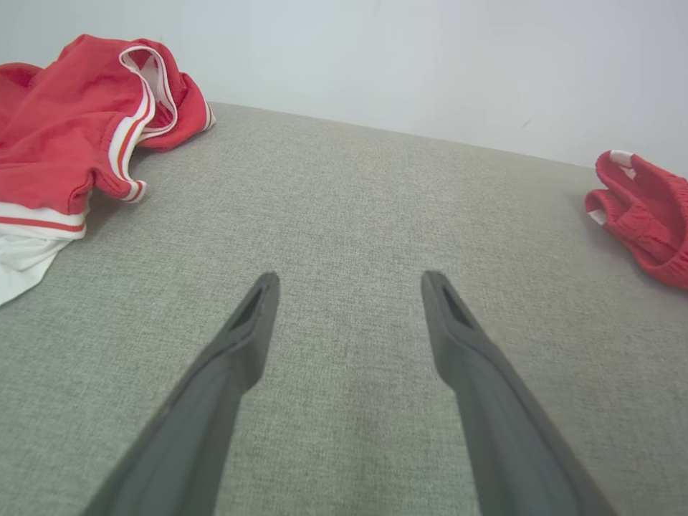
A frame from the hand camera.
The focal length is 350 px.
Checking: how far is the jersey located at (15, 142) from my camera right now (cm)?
22.9 cm
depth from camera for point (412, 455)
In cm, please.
14.4 cm
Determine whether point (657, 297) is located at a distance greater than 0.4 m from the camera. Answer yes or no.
no
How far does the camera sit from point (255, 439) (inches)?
5.6 in
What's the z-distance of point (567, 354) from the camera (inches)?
7.3 in
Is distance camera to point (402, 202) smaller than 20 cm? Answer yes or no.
no
